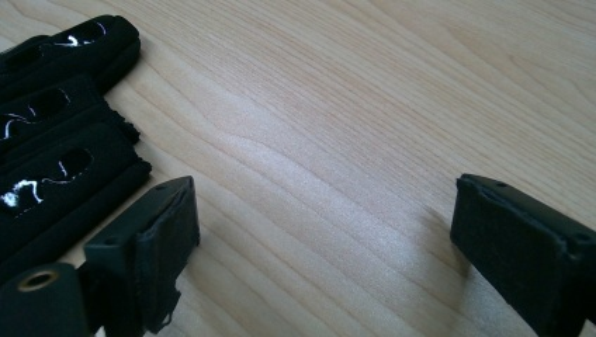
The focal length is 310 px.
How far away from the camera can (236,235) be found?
0.103m

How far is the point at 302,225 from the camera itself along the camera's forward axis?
0.344ft

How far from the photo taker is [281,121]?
12.6 cm

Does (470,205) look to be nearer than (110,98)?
Yes

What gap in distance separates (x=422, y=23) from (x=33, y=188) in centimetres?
18.0

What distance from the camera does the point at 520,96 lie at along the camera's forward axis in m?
0.134

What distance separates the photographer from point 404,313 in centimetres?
9.2

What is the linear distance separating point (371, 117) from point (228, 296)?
87 millimetres

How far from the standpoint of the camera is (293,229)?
0.341ft

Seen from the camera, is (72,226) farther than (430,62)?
No

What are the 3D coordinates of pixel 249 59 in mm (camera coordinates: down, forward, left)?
(-51, 143, 22)

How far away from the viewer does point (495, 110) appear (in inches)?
5.14

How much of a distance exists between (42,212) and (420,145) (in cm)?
13.4

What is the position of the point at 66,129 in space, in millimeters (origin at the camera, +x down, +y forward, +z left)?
(-14, 111, 84)

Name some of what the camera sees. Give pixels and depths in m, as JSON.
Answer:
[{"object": "brace", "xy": [56, 141], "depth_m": 0.108}]

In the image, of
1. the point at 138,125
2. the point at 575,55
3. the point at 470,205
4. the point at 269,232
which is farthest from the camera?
the point at 575,55

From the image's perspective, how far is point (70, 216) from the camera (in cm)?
9.9

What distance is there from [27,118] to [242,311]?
0.103 meters
